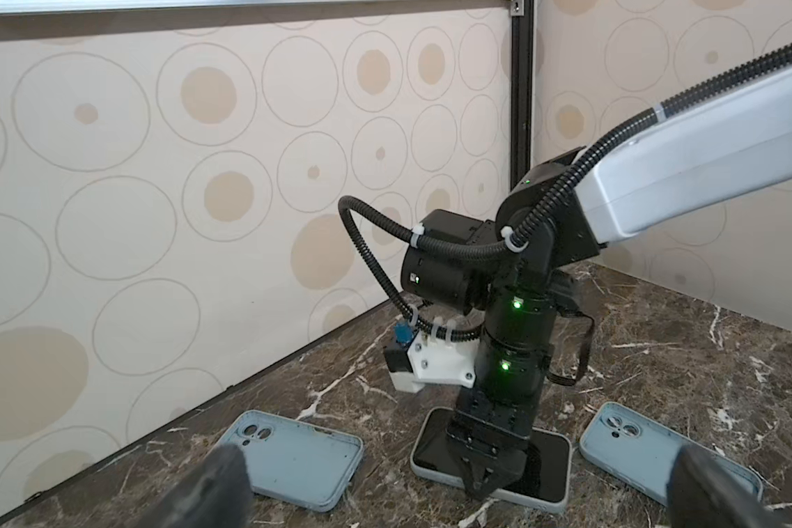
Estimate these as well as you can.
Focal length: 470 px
The lateral shift required before the jaws line up with the phone near x=540, y=489 is 0.077m right.
Moving straight along its axis, the tool tip reaches the level of the phone near x=540, y=489 after 0.205m.
